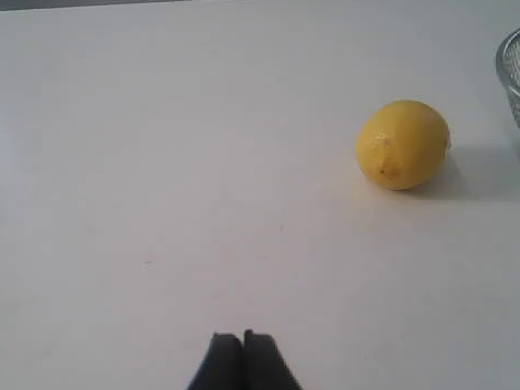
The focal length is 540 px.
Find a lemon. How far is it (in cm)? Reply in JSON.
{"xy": [403, 144], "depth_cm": 33.6}
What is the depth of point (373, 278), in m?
0.309
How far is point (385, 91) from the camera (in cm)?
47.7
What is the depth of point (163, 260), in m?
0.326
